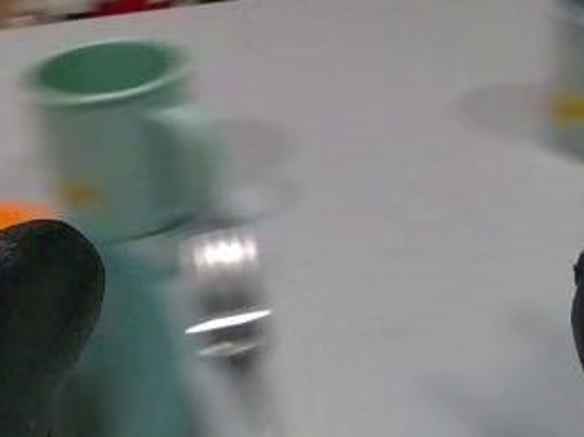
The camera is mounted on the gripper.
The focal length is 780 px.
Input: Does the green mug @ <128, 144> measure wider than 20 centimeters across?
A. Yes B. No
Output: B
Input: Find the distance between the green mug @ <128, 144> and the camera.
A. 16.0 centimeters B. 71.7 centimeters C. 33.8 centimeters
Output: C
